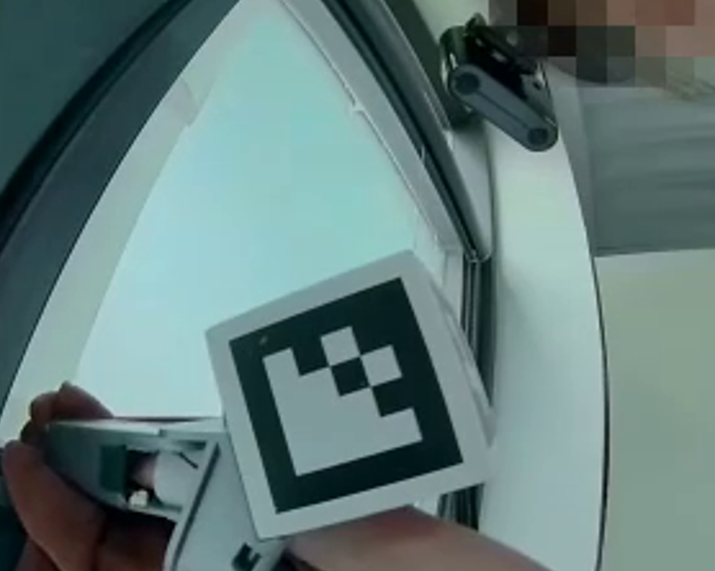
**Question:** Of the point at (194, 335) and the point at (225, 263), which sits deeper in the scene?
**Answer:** The point at (225, 263)

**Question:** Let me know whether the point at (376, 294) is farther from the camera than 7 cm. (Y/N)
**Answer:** Y

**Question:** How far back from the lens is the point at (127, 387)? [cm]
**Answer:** About 26.5 cm

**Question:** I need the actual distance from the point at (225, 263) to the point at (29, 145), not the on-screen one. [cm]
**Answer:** About 25.4 cm

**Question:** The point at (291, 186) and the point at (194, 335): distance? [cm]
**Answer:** About 26.7 cm

